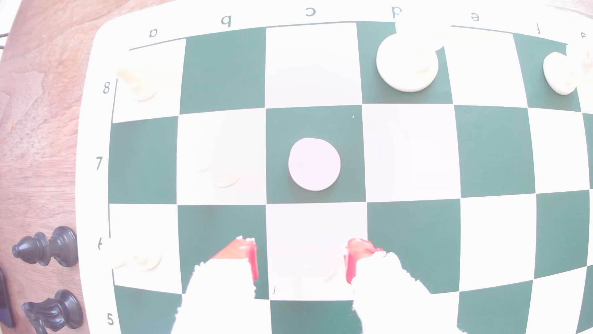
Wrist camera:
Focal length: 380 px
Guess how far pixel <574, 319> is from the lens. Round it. 13cm
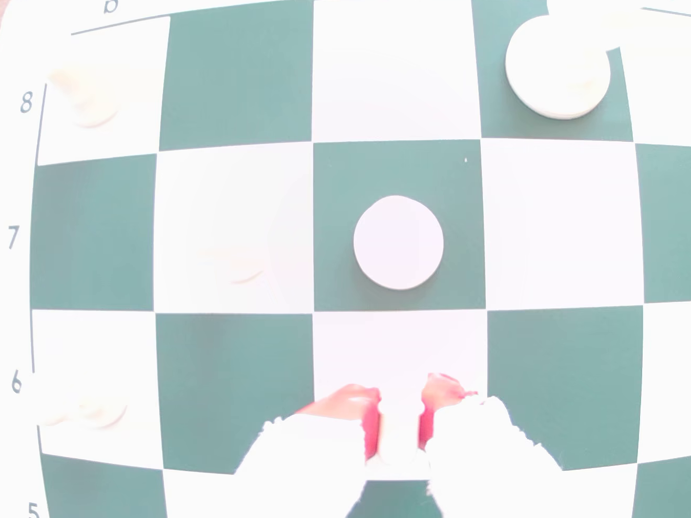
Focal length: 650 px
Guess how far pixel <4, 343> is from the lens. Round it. 15cm
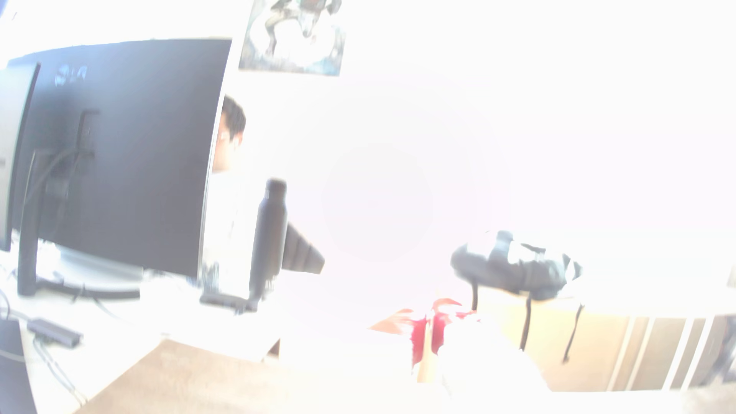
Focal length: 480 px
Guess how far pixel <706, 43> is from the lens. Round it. 91cm
